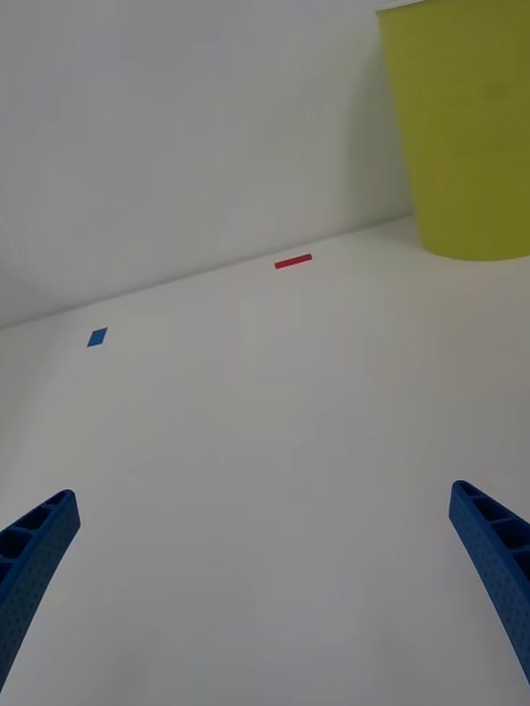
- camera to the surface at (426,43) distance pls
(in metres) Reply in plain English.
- The distance between the lens and the surface at (426,43) is 0.395 metres.
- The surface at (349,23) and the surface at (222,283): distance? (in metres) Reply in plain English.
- Between the surface at (349,23) and the surface at (222,283), the distance is 0.306 metres.
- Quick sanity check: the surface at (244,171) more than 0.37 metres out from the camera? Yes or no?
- yes
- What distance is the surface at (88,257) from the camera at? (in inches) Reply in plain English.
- From the viewpoint of this photo, the surface at (88,257) is 24.9 inches away.
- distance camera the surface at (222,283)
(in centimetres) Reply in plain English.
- In camera coordinates, the surface at (222,283) has a depth of 61.4 centimetres.
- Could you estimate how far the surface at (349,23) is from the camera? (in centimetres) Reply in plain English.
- The surface at (349,23) has a depth from the camera of 50.7 centimetres.
